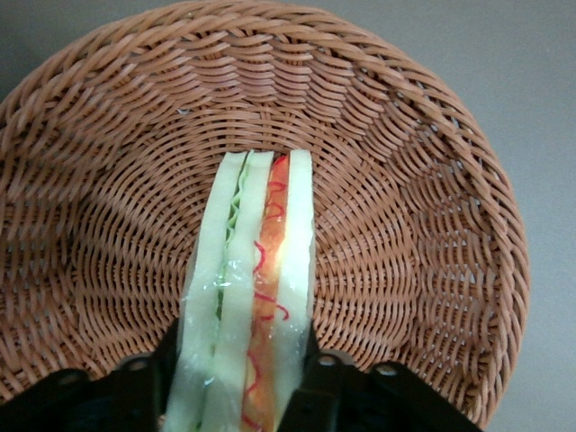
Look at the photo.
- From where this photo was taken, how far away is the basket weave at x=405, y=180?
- Roughly 0.200 meters.
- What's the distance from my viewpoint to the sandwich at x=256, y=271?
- The depth is 0.140 meters.
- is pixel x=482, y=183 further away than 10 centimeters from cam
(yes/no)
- yes
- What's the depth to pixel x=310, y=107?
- Looks like 0.194 meters.
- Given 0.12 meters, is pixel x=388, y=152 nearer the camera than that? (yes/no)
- no
